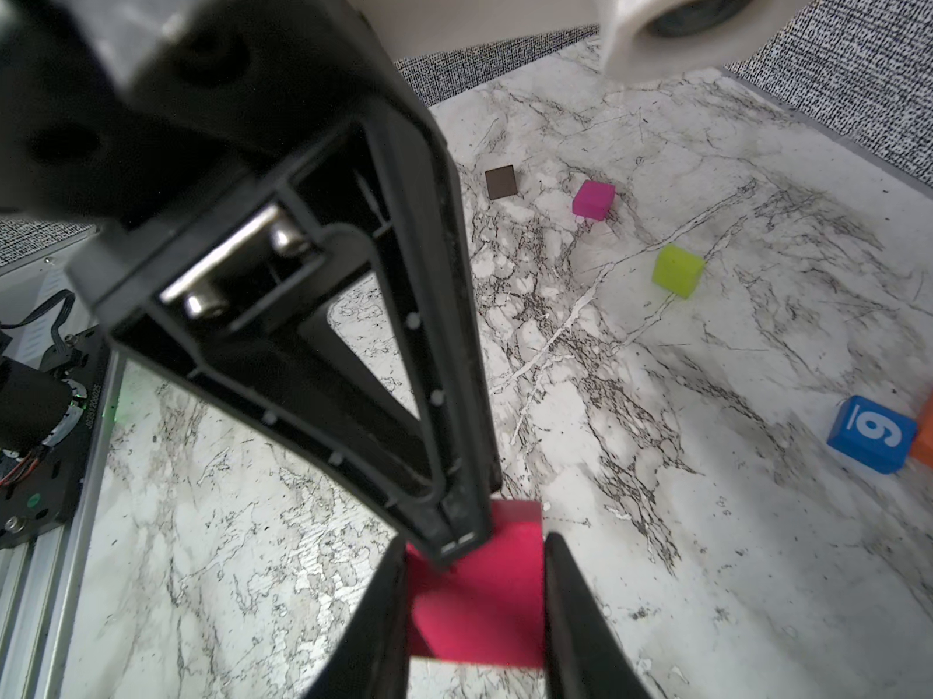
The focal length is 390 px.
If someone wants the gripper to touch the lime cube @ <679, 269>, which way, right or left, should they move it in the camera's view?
right
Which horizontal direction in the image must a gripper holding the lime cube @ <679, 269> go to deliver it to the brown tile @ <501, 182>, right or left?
left
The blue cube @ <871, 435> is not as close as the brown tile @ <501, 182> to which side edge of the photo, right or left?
left
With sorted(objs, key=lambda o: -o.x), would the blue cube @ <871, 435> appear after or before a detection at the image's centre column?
before
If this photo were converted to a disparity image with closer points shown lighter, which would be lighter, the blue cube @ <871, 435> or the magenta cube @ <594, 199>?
the blue cube
